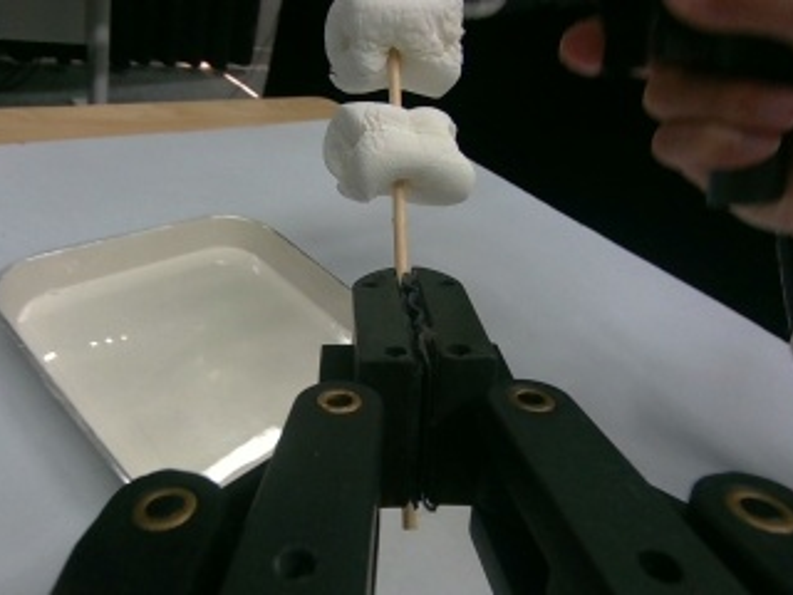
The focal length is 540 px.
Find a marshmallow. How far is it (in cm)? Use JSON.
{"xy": [372, 26], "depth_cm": 14.0}
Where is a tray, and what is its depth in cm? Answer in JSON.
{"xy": [174, 318], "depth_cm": 26.2}
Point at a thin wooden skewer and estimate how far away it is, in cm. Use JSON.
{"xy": [392, 53], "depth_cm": 14.7}
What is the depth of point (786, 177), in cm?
19.7
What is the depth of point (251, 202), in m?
0.375
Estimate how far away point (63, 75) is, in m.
1.869
